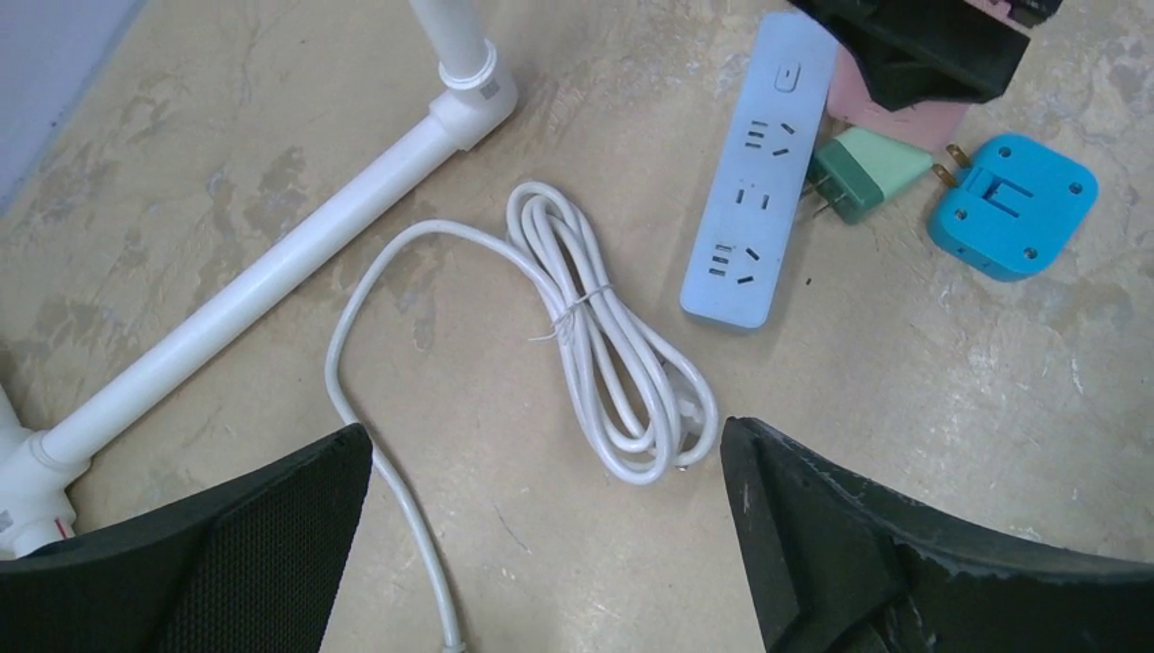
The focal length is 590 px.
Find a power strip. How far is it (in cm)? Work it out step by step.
Location: (755, 177)
Edges: (719, 157), (803, 180)
Size in the image = sqrt((803 - 719)^2 + (180 - 157)^2) = 87 px
Actual size: about 4.4 cm
Distance from the camera = focal length * actual size / size in the image = 590 * 4.4 / 87 = 29.8 cm
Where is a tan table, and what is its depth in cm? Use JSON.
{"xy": [953, 408], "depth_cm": 28.6}
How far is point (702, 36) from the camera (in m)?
0.35
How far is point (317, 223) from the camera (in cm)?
33.4
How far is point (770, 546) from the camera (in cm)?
11.3
